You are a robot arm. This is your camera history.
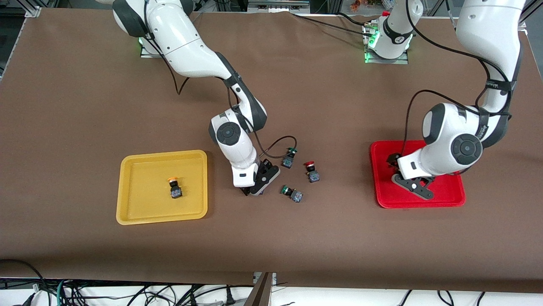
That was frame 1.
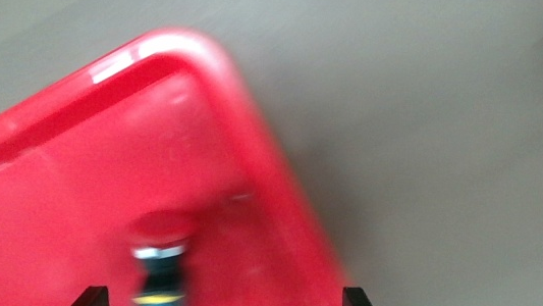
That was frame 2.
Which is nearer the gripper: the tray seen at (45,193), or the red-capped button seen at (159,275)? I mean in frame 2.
the red-capped button
